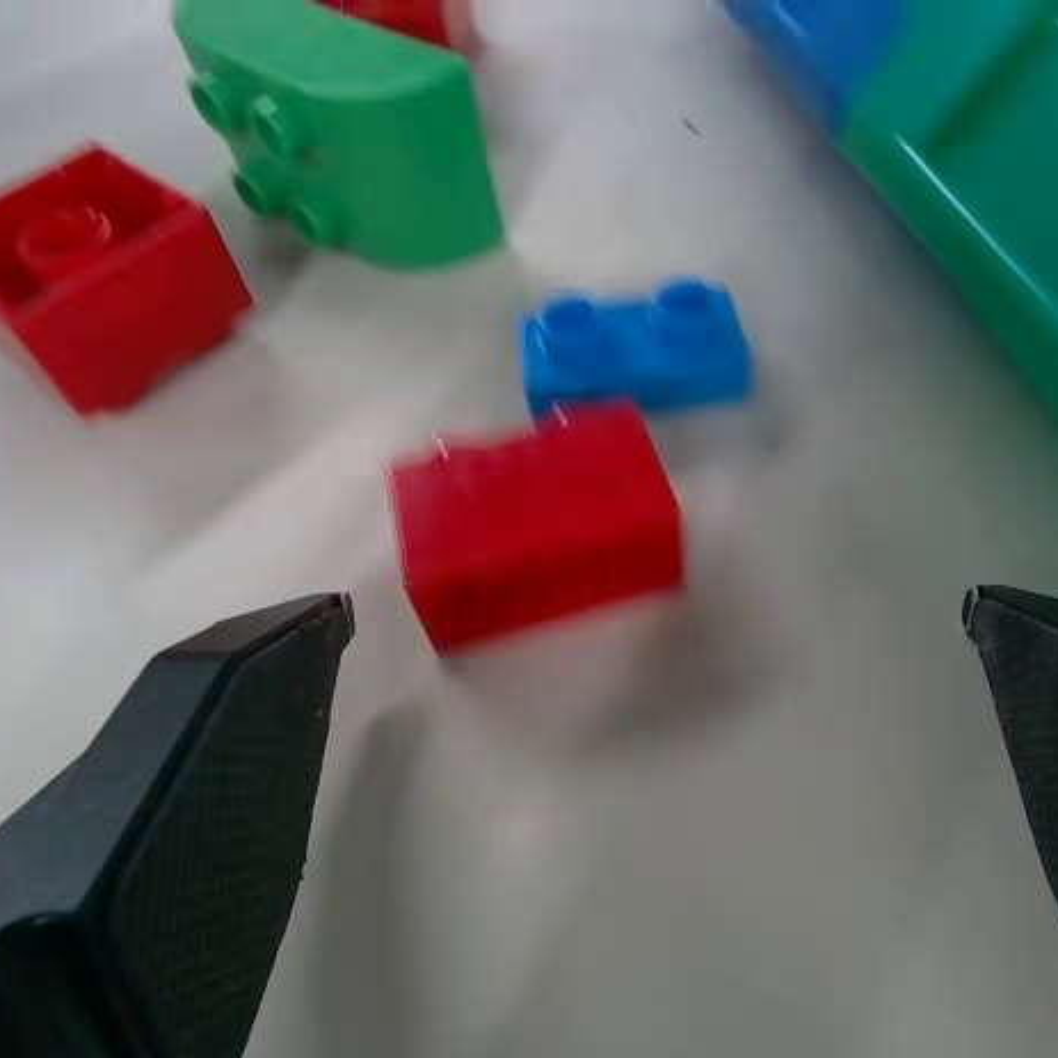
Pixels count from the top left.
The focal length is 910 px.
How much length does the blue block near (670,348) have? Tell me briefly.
Roughly 31 millimeters.
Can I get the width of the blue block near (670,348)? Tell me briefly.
Roughly 17 millimeters.
